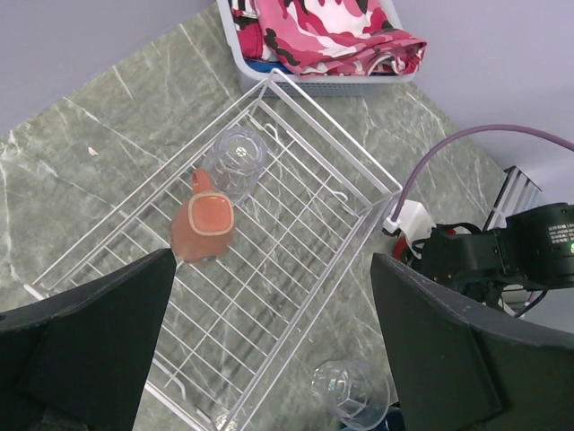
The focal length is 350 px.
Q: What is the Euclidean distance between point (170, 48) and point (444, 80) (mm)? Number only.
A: 582
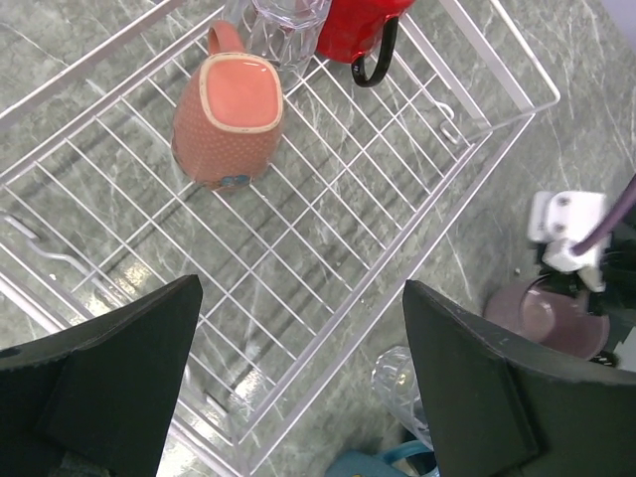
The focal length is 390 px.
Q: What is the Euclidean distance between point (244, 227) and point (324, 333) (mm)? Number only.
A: 132
